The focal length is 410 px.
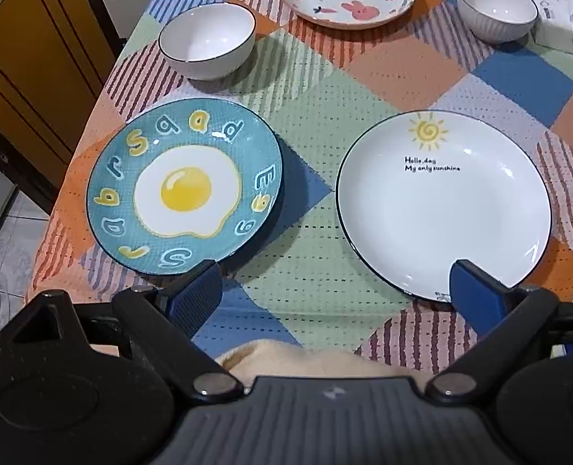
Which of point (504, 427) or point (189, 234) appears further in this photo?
point (189, 234)

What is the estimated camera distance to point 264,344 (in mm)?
283

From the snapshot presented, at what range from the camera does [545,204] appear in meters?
0.323

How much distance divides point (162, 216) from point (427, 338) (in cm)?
26.3

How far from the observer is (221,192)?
1.277ft

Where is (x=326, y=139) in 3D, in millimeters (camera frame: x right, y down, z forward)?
(42, -97, 417)

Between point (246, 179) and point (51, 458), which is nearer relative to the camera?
point (51, 458)

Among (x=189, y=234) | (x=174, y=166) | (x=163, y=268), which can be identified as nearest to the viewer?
(x=163, y=268)

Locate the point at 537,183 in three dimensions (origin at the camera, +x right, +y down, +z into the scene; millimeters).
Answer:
(237, -39, 334)

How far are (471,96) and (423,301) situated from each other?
0.855ft

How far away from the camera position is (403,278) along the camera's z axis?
32.1 centimetres

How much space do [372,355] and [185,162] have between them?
0.259m

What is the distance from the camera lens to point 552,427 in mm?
46

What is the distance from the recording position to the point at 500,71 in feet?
1.459

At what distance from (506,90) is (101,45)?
2.353 ft

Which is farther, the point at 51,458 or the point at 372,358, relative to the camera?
the point at 372,358

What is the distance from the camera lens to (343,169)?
0.359m

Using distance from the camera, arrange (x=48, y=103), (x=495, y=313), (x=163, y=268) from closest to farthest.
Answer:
(x=495, y=313) → (x=163, y=268) → (x=48, y=103)

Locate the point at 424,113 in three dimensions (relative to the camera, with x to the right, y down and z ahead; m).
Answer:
(0.138, -0.118, 0.381)

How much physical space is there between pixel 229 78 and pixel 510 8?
0.409 metres

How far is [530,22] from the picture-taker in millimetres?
406

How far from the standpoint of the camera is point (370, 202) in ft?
1.199

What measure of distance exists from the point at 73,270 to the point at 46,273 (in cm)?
3.2
